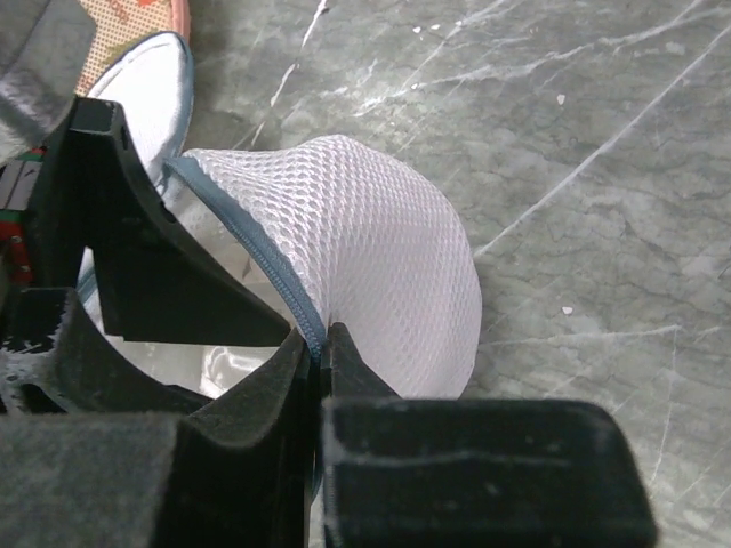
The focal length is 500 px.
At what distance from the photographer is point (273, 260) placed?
12.7 cm

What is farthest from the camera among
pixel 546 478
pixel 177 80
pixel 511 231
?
pixel 177 80

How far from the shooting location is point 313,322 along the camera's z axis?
4.93 inches

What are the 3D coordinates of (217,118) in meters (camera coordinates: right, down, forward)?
(-0.100, -0.105, 0.329)

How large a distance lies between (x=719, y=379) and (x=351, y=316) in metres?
0.17

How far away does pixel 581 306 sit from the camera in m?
0.24

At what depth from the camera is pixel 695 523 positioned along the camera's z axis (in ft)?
0.71

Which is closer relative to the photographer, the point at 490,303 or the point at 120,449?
the point at 120,449

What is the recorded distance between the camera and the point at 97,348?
0.361ft

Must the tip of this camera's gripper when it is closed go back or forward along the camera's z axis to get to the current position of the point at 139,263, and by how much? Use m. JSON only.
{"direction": "forward", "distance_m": 0.024}

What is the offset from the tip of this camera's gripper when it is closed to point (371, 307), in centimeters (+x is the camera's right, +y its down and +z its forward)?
(1.5, -0.7, 1.1)

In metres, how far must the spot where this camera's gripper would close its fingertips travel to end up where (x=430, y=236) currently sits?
0.07

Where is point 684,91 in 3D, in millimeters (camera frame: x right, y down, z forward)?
(151, -86, 240)

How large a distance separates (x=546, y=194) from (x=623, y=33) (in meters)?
0.09

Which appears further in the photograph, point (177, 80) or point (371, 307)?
point (177, 80)

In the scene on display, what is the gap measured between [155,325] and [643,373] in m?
0.21

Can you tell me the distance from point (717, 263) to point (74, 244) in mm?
257

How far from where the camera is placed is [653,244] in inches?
9.25

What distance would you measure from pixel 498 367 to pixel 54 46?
0.22m

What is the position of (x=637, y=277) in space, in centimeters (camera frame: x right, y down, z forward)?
(12.6, 0.2, 23.5)

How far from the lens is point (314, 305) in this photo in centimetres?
13.1

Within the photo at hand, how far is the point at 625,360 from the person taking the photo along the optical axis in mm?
232

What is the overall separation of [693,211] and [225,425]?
9.40 inches

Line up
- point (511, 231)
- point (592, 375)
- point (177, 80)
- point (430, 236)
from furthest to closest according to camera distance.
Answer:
point (177, 80), point (511, 231), point (592, 375), point (430, 236)

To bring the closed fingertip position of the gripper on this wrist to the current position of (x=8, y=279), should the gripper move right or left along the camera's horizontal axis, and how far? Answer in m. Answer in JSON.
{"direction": "left", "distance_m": 0.072}

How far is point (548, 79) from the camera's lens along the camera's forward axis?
0.26m

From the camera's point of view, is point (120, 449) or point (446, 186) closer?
point (120, 449)
